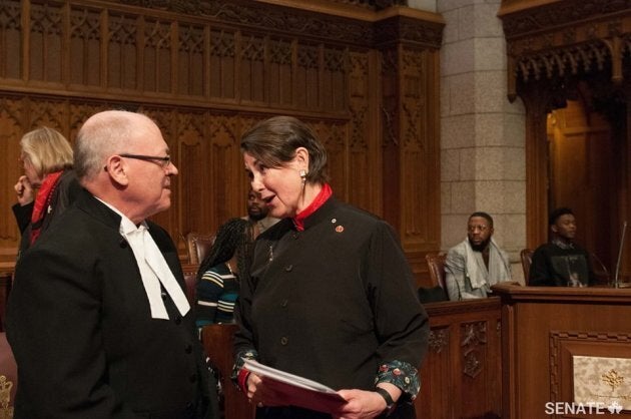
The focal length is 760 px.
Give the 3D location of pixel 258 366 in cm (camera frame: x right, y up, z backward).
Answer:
(-13, -37, -182)

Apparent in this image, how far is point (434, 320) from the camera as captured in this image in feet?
13.8

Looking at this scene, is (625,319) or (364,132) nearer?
(625,319)

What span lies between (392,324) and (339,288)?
0.55 ft

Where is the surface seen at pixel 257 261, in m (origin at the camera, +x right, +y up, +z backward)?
(-0.17, -0.15, -2.21)

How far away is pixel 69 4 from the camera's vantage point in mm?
6543

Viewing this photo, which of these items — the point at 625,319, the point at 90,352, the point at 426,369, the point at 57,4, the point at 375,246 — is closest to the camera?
the point at 90,352

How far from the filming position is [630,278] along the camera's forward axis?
8.34 metres

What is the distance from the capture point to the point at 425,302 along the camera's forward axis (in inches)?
173

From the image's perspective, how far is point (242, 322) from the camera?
7.42 feet

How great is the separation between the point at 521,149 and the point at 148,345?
7.00 metres

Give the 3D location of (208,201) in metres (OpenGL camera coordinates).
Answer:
(-1.02, 0.07, -7.29)

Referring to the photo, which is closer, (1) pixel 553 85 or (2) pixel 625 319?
(2) pixel 625 319

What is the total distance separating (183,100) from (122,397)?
18.7ft

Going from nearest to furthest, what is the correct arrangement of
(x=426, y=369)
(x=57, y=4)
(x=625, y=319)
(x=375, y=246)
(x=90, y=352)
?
(x=90, y=352) → (x=375, y=246) → (x=625, y=319) → (x=426, y=369) → (x=57, y=4)

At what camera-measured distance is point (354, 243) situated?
6.71 feet

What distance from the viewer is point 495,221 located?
8008 millimetres

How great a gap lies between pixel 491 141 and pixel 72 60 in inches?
165

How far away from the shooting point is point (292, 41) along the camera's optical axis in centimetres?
790

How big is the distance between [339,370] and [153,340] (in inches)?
20.3

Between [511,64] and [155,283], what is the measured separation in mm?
6860

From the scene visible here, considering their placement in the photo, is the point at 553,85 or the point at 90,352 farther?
the point at 553,85

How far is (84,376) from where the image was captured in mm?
1571
